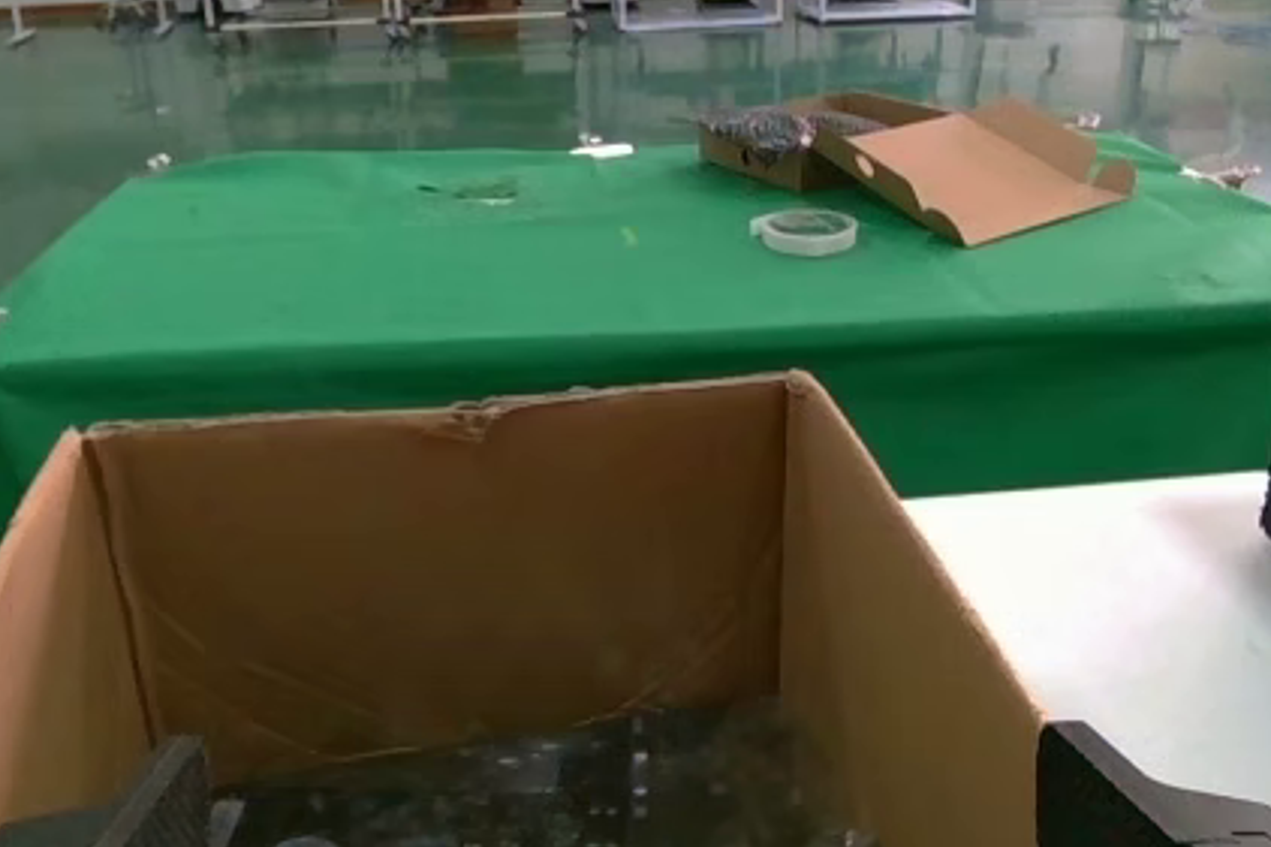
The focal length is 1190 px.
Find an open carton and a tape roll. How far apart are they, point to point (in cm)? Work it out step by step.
Open carton: pixel (953, 167), depth ≈ 115.2 cm
Tape roll: pixel (805, 233), depth ≈ 108.6 cm
Difference across the image ≈ 17.0 cm
Depth difference = 115.2 − 108.6 = 6.6 cm
Total distance = √(difference across the image² + depth difference²) = √(17.0² + 6.6²) = 18.2 cm
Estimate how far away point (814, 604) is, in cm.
38.5
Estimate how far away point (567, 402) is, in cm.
38.5
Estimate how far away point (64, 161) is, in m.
4.55
